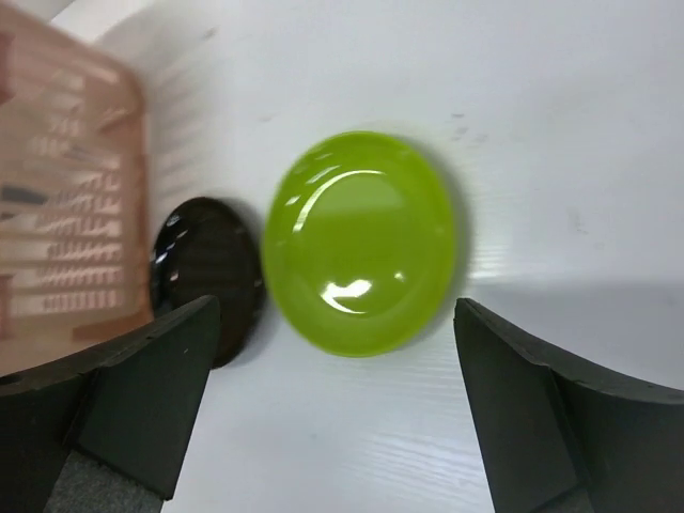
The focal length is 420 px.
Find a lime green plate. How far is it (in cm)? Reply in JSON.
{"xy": [359, 250], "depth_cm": 29.0}
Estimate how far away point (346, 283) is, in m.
0.29
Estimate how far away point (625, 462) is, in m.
0.06
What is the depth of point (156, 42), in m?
0.44
